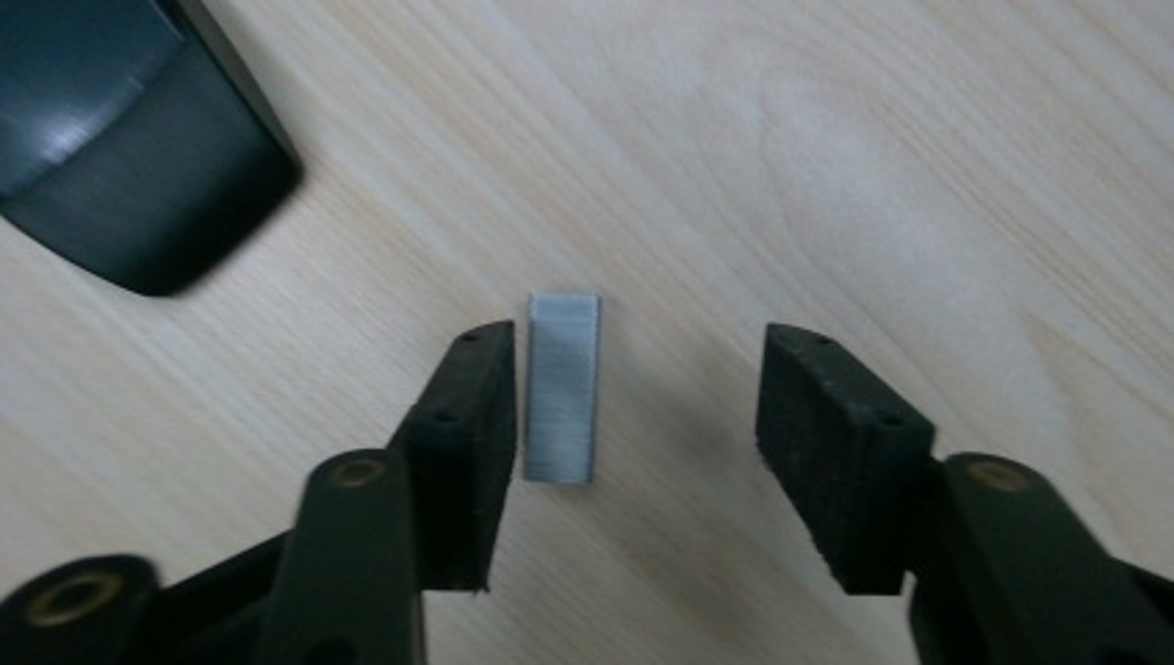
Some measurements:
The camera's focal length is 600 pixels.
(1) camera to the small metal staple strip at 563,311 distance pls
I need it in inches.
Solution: 3.8
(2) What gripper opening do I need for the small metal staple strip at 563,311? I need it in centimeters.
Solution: 1.1
